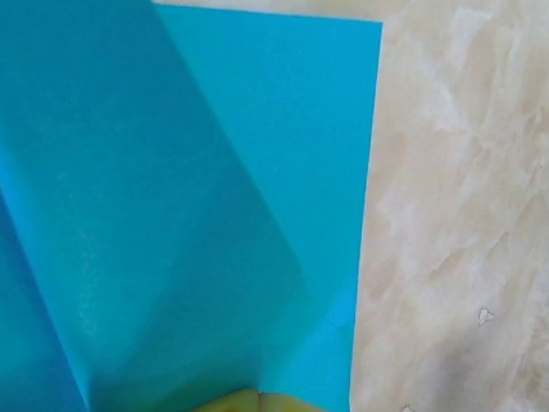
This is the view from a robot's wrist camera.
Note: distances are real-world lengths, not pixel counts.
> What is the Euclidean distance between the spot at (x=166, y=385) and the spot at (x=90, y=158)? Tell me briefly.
Roughly 0.037 m in a straight line.
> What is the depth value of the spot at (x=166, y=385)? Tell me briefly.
I'd say 0.076 m.
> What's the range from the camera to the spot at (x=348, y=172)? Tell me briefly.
Depth: 0.099 m.
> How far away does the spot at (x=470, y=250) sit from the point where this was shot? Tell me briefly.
0.158 m.
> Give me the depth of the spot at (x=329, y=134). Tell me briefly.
That's 0.092 m.
